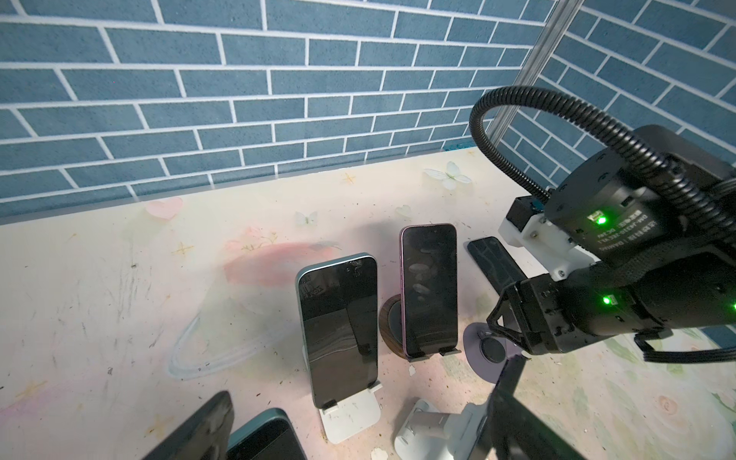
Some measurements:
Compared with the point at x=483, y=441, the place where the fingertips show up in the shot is higher.
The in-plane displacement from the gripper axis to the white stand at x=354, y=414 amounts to 1 cm left and 20 cm down.
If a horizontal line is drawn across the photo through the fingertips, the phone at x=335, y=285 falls above it.
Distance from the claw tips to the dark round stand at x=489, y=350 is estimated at 33 cm.
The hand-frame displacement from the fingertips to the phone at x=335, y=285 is 2 cm left, 3 cm down and 11 cm forward.
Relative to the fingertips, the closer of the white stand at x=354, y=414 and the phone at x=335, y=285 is the phone.
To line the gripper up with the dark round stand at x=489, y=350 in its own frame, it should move 18 cm right and 20 cm down.
